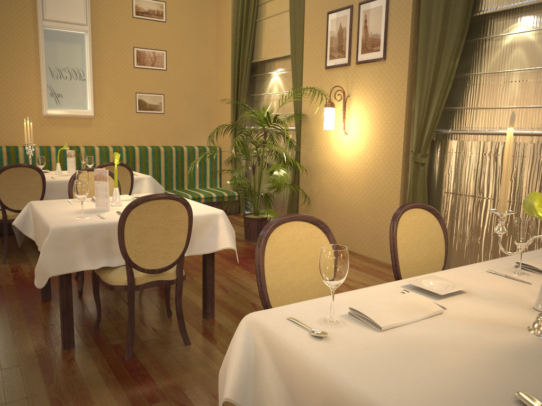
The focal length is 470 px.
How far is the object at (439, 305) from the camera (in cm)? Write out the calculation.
Edges: (402, 290), (446, 308)
Real size ≈ 16.1 cm
Size in the image = √((446 - 402)² + (308 - 290)²) = 48 px
Depth = focal length · real size / size in the image = 470 · 16.1 / 48 = 157.6 cm
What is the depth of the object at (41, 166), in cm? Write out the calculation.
Edges: (42, 155), (43, 175)
Real size ≈ 20.1 cm
Size in the image = √((43 - 42)² + (175 - 155)²) = 20 px
Depth = focal length · real size / size in the image = 470 · 20.1 / 20 = 472.4 cm
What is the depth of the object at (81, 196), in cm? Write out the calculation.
Edges: (80, 179), (81, 219)
Real size ≈ 24.0 cm
Size in the image = √((81 - 80)² + (219 - 179)²) = 40 px
Depth = focal length · real size / size in the image = 470 · 24.0 / 40 = 282.0 cm
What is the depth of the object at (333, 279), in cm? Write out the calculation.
Edges: (334, 244), (333, 327)
Real size ≈ 24.3 cm
Size in the image = √((334 - 333)² + (327 - 244)²) = 83 px
Depth = focal length · real size / size in the image = 470 · 24.3 / 83 = 137.6 cm
